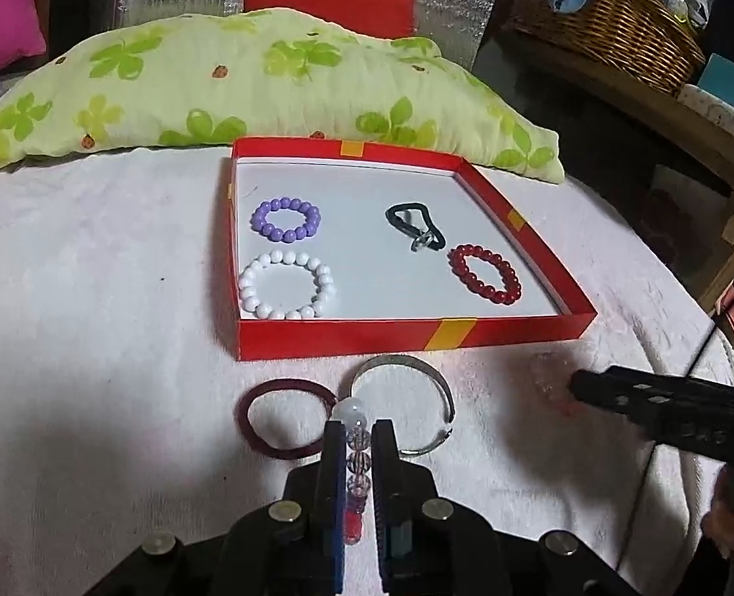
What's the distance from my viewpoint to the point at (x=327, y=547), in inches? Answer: 2.6 inches
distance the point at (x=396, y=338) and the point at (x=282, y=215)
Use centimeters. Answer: 15.3 centimeters
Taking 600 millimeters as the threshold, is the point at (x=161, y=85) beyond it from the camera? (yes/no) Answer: No
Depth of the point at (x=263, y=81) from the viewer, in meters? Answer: 0.406 meters
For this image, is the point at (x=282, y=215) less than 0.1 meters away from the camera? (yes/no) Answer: No
